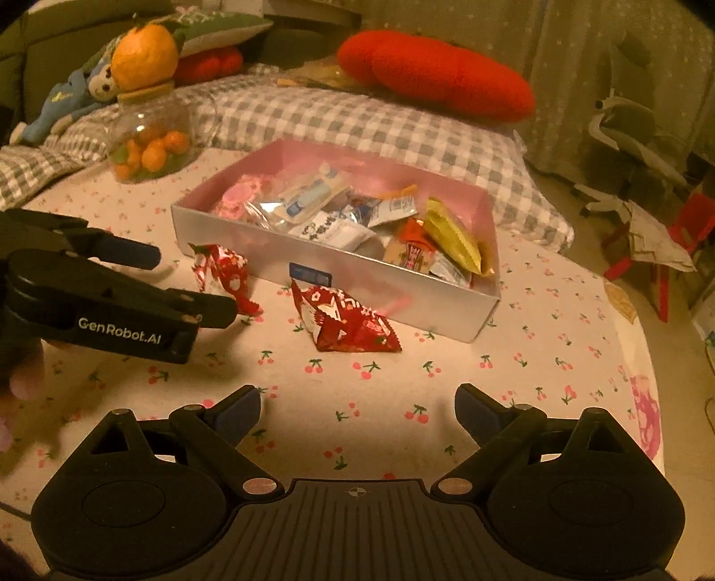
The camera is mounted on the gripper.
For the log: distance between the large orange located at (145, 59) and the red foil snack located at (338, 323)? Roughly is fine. 16 inches
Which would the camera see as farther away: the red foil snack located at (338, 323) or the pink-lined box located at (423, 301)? the pink-lined box
